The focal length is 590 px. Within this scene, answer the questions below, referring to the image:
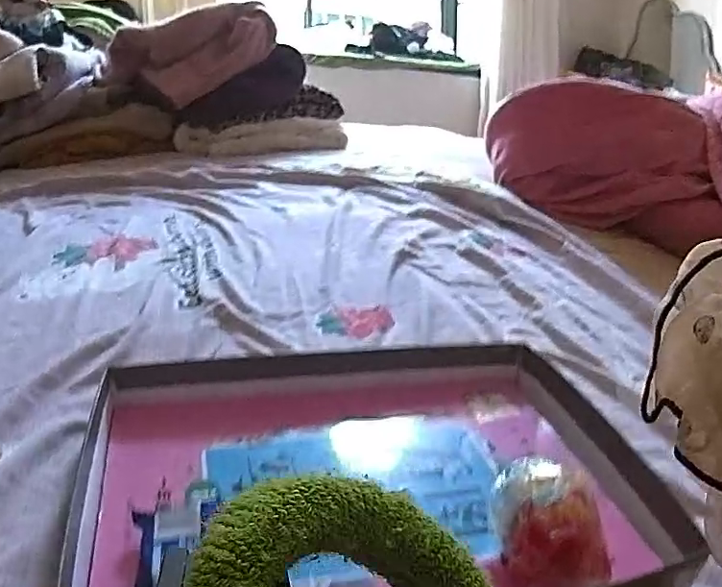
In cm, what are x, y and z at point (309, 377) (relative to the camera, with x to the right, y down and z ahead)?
(-3.5, 5.6, 39.7)

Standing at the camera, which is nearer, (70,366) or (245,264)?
(70,366)

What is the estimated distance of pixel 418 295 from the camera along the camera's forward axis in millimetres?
572

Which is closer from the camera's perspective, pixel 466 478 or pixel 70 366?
pixel 466 478

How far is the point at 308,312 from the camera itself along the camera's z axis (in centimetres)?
51.8

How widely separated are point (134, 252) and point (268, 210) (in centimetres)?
20.7

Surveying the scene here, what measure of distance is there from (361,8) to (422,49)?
0.58 meters

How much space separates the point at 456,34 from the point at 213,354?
364.5 centimetres

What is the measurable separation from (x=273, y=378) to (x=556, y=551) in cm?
22.4

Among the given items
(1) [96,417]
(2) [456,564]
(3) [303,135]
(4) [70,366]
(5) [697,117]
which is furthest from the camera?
(3) [303,135]

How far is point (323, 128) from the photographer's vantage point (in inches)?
51.72

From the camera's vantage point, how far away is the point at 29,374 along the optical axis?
0.38 meters

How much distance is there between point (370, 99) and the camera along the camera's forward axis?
2.93 metres

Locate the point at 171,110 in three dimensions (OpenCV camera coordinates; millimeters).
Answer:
(-387, -411, 1200)

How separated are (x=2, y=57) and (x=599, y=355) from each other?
1.25 m

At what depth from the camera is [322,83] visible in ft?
9.33

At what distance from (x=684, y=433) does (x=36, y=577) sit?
27.1 cm

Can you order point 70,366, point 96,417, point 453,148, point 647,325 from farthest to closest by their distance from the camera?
point 453,148, point 647,325, point 70,366, point 96,417

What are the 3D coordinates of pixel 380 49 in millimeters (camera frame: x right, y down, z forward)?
(158, -1317, 3021)

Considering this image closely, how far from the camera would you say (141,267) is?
0.57m

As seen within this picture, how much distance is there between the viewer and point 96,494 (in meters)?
0.27

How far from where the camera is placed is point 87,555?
0.23 metres

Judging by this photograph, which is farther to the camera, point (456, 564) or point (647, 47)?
point (647, 47)
